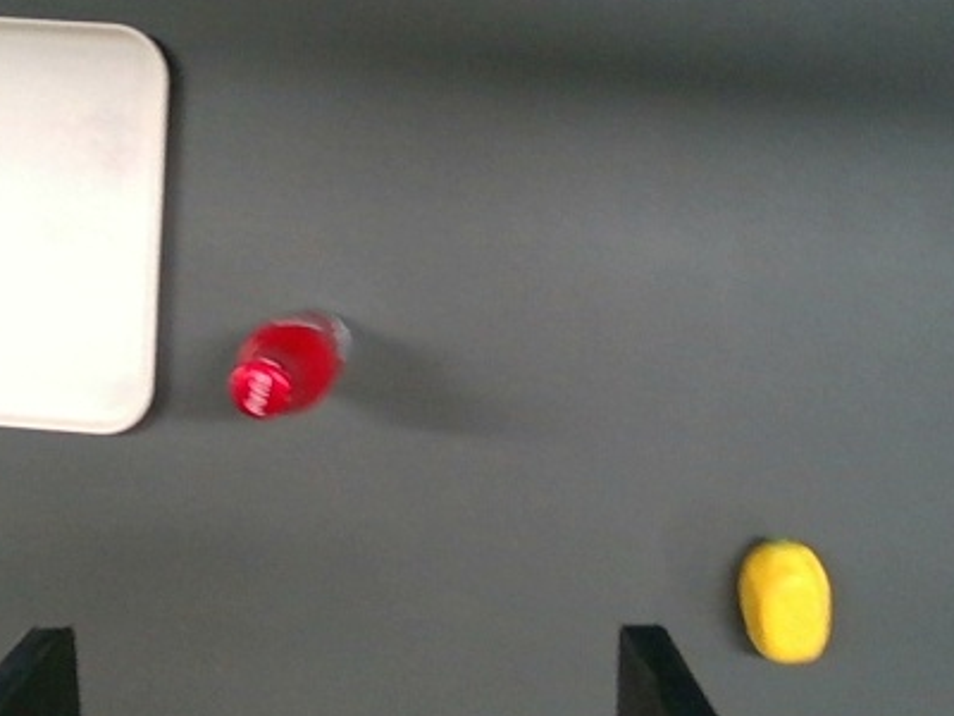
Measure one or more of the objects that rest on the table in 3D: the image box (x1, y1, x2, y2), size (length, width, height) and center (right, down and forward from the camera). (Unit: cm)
- red bottle: [229, 313, 351, 420], [4.8, 3.9, 18.0], [-10.0, -0.3, 51.3] cm
- yellow oval object: [739, 542, 832, 663], [7.2, 5.0, 4.3], [19.8, 15.6, 62.5] cm

